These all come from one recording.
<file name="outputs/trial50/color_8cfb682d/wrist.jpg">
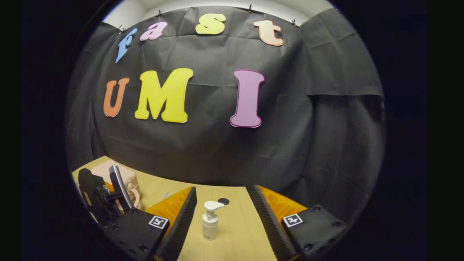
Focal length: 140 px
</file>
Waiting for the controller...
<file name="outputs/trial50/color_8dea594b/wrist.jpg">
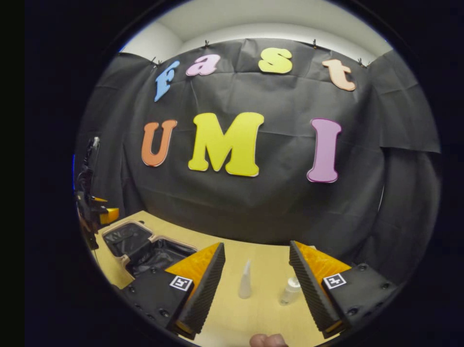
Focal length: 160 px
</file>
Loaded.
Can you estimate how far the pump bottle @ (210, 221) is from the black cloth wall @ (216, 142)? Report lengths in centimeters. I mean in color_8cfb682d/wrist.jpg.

47.3 cm

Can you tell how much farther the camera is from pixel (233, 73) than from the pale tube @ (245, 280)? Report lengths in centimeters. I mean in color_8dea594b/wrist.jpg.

41.7 cm

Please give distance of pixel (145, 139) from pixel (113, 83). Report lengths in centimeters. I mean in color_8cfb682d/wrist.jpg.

58.5 cm

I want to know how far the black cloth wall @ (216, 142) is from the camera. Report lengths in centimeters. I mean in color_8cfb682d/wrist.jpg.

72.1 cm

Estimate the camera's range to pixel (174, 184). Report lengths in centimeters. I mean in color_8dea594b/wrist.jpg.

89.2 cm

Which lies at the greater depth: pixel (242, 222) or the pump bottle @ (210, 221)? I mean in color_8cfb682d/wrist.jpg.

pixel (242, 222)

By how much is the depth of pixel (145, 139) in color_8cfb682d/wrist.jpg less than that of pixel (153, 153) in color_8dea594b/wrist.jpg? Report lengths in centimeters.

26.1 cm

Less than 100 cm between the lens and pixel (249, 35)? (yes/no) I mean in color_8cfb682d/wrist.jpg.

yes

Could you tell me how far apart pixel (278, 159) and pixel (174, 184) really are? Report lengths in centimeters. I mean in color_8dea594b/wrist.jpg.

60.2 cm

